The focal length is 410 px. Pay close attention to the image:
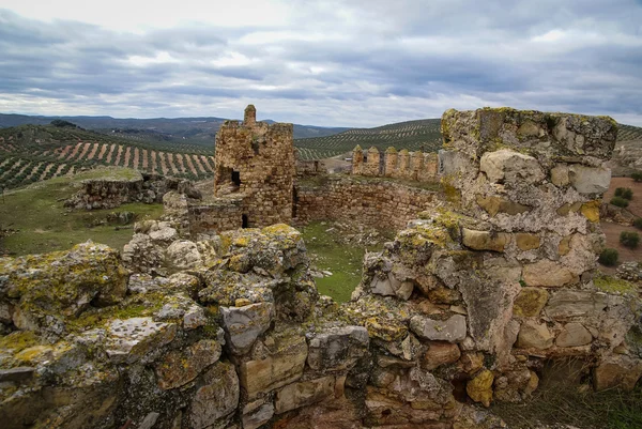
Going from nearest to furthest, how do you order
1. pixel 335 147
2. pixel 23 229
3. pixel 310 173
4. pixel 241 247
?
1. pixel 241 247
2. pixel 23 229
3. pixel 310 173
4. pixel 335 147

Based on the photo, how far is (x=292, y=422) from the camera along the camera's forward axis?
293 centimetres

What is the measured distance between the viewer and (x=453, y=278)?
323 centimetres

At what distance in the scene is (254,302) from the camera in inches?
105

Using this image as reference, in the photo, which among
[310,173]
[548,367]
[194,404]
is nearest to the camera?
[194,404]

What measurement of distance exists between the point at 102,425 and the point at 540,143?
362cm

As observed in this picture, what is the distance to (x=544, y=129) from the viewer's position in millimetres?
3377

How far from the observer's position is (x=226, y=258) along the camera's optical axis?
118 inches

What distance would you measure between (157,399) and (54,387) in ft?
1.75

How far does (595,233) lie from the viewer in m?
3.34

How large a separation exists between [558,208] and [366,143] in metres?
49.1

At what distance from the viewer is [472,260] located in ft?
10.8

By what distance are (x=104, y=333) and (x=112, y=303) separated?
0.26m

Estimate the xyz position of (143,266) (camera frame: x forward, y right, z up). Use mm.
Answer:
(4566, -1994, -590)

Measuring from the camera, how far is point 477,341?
10.8 ft

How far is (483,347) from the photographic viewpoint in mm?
3309

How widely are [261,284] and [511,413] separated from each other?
93.1 inches

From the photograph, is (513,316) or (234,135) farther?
(234,135)

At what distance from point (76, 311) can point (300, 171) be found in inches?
527

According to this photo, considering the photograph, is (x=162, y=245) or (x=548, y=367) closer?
(x=548, y=367)

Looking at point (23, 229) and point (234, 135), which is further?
point (234, 135)

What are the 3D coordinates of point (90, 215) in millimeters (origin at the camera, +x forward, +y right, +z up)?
(10523, -5982, -28)

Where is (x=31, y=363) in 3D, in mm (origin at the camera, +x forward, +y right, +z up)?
(1927, -1375, -706)
